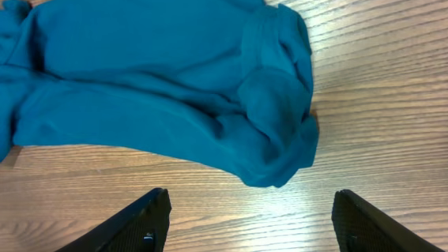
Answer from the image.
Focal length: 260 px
**Question:** How far are the fingers' ends from the fabric near (159, 67) (inches)?
**Answer:** The fabric near (159, 67) lies roughly 11.7 in from the fingertips.

